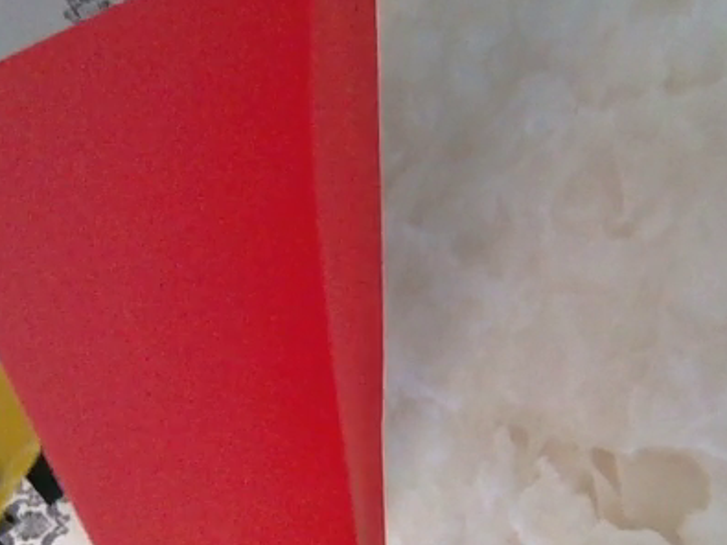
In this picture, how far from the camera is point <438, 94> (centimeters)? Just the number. 31.6
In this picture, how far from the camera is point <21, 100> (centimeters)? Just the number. 8.8
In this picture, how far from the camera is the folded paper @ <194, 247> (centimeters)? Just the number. 9.4
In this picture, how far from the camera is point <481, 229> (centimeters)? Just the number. 27.9
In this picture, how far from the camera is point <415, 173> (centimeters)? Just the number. 32.2
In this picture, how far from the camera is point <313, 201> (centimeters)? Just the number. 9.1
